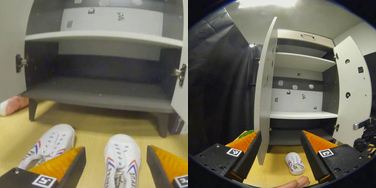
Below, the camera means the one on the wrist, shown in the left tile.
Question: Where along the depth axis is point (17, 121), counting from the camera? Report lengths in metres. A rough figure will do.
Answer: Roughly 0.40 metres.

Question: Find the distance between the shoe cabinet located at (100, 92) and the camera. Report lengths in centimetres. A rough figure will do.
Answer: Estimated at 43 centimetres.

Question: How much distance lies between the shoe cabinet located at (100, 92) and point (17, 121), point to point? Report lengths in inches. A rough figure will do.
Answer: That's roughly 13 inches.

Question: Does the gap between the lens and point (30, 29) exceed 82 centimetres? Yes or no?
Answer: No.

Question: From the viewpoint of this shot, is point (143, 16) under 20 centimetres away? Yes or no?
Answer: No.

